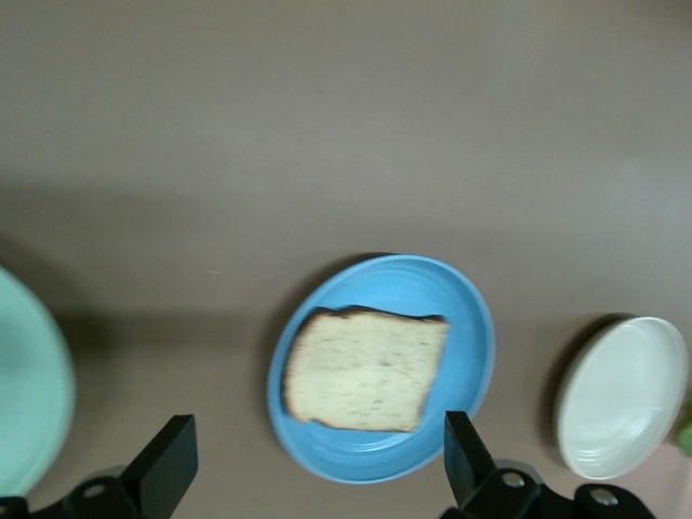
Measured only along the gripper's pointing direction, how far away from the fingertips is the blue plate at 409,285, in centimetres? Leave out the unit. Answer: 19.0
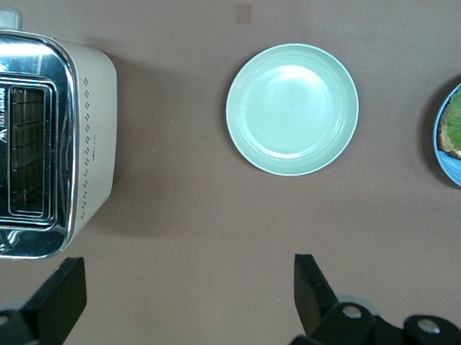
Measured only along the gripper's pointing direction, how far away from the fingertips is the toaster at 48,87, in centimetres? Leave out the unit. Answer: 20.4
